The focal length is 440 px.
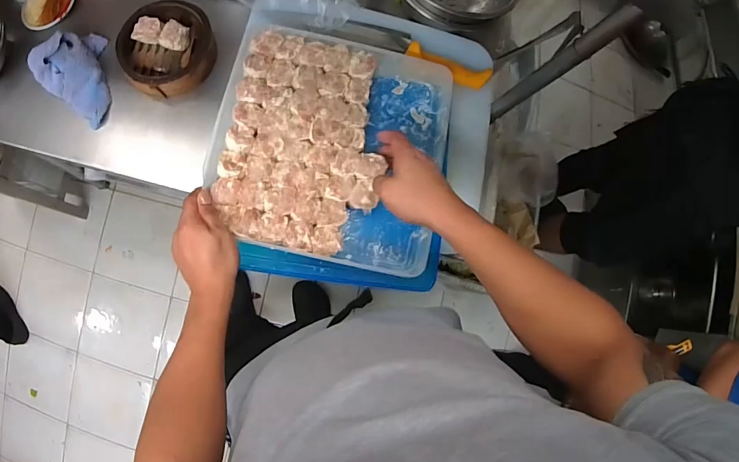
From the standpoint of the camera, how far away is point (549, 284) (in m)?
0.399

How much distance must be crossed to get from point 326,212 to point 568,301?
0.308 m

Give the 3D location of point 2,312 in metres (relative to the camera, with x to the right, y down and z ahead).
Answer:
(-1.315, 0.336, 1.146)

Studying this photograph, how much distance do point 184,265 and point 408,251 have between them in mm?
292

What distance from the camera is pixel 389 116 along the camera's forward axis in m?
0.600

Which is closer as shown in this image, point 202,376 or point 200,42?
point 202,376

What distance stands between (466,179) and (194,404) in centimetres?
46.6

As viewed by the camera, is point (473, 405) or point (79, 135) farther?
point (79, 135)

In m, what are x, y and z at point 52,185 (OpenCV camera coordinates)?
(-0.889, -0.119, 0.985)

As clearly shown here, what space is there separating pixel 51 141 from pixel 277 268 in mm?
416

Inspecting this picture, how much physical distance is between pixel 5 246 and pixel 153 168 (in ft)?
3.914

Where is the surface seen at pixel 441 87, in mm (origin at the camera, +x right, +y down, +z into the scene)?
(109, -205, 603)

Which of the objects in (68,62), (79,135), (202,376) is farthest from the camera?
(79,135)

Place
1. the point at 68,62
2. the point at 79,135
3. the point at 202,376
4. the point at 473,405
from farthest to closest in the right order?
the point at 79,135 → the point at 68,62 → the point at 202,376 → the point at 473,405

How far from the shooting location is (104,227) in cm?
129.0

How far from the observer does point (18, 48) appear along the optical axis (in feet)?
1.821

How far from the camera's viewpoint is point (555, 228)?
122.7 centimetres

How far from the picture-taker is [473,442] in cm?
25.9

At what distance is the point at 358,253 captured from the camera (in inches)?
22.83

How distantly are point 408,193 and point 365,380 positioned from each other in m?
0.201

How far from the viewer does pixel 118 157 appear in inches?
22.04

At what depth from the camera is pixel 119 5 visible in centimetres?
56.3
